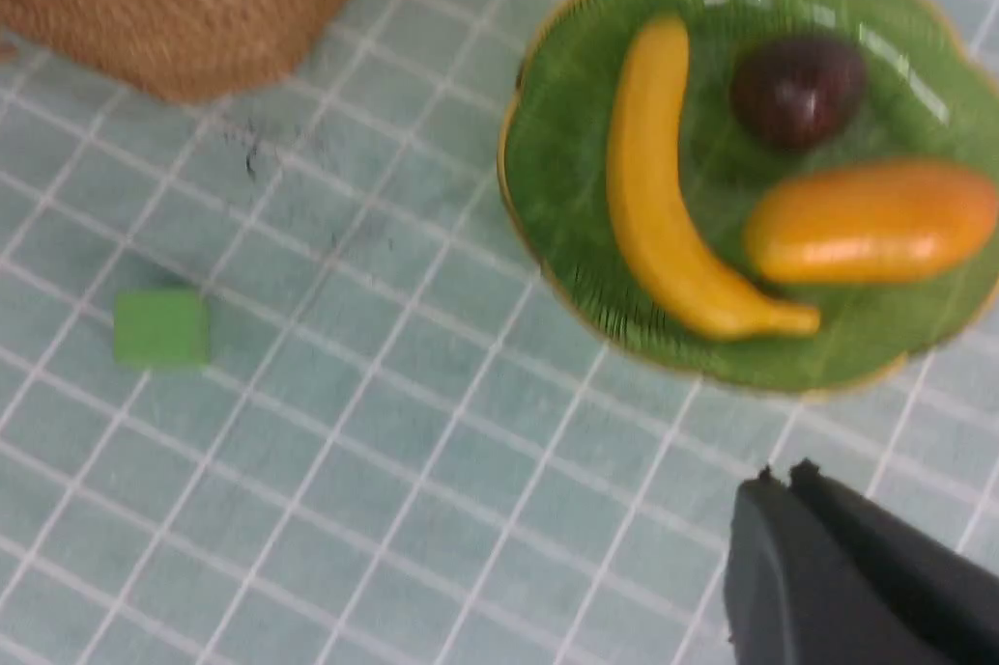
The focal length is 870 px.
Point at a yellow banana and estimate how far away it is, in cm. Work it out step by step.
Location: (699, 290)
Edge pixels: (622, 73), (745, 337)
Apparent size = sqrt((745 - 622)**2 + (337 - 73)**2) = 291 px
True size ~ 14.5 cm
Depth = focal length * true size / apparent size = 870 * 14.5 / 291 = 43.4 cm
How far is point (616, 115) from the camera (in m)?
0.436
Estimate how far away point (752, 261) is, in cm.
41.5
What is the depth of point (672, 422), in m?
0.432
